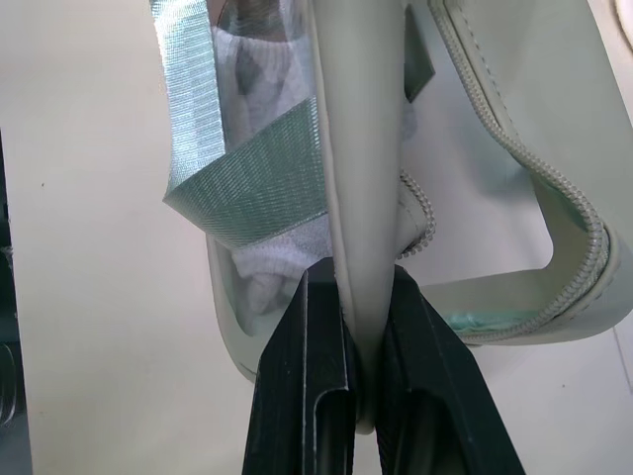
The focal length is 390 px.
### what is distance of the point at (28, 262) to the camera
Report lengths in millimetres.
about 186 mm

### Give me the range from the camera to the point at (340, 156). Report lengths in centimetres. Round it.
about 6 cm

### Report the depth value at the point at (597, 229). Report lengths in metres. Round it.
about 0.08 m

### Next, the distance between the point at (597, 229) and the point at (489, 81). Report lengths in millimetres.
about 41 mm

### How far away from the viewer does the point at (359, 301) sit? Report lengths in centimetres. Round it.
about 6 cm

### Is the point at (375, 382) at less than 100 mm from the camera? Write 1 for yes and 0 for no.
1

